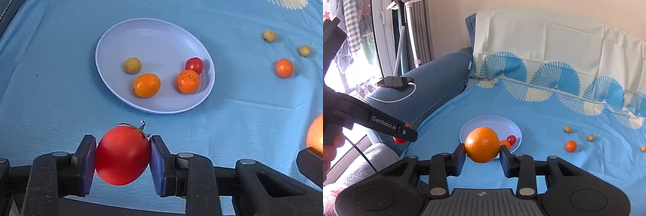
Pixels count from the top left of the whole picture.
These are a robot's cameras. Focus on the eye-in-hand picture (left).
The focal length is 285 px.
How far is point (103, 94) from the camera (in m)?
0.423
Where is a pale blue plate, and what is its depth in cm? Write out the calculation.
Position in the image: (155, 43)
Endpoints: (96, 45), (213, 87)
Size in pixels = √((213 − 96)² + (87 − 45)²) = 124 px
True size ≈ 19.7 cm
Distance from the camera = focal length × true size / size in pixels = 285 × 19.7 / 124 = 45.3 cm
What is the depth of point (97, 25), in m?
0.511
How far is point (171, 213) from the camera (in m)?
0.328
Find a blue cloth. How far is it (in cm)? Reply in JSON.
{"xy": [63, 31], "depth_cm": 49.1}
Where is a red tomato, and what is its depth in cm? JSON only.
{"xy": [122, 155], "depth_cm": 13.3}
